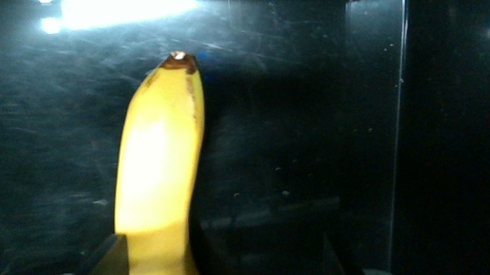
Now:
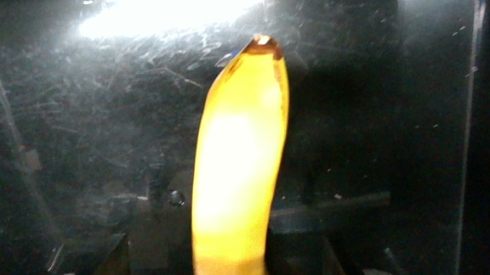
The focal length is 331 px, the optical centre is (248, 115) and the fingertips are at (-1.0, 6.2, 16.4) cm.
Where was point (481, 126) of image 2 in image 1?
[408, 129]
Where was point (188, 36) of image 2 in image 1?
[147, 43]
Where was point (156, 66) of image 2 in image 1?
[117, 71]
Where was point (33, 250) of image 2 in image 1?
out of view
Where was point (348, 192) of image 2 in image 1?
[295, 188]
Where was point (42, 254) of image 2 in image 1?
out of view
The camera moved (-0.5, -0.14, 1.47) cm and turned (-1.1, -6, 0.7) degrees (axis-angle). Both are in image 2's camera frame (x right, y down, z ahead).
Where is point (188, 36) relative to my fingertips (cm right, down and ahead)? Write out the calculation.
Match in image 1: (147, 43)
Lens distortion: small
Corrected for the turn = (147, 43) rotated by (1.1, 6, -0.7) degrees = (183, 39)
Parallax in x = 183 - 188 = -5 px, too small to triangulate
Estimated depth: about 15.2 cm
Right of the camera = (x - centre x) * depth / focal length = (188 - 248) * 15.2 / 331 = -2.8 cm
Down from the camera = (y - centre y) * depth / focal length = (36 - 115) * 15.2 / 331 = -3.6 cm
From the fingertips = (right, down, depth) - fingertips = (-2.8, -3.6, 15.2) - (-1.0, 6.2, 16.4) = (-1.8, -9.8, -1.2) cm
Between the fingers? no
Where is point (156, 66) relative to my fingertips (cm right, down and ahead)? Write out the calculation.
Match in image 1: (117, 71)
Lens distortion: small
Corrected for the turn = (117, 71) rotated by (1.1, 6, -0.7) degrees = (155, 68)
Parallax in y = 68 - 66 = 2 px, too small to triangulate
Estimated depth: about 15.6 cm
Right of the camera = (x - centre x) * depth / focal length = (156 - 248) * 15.6 / 331 = -4.3 cm
Down from the camera = (y - centre y) * depth / focal length = (66 - 115) * 15.6 / 331 = -2.3 cm
From the fingertips = (right, down, depth) - fingertips = (-4.3, -2.3, 15.6) - (-1.0, 6.2, 16.4) = (-3.3, -8.5, -0.8) cm
Between the fingers? no
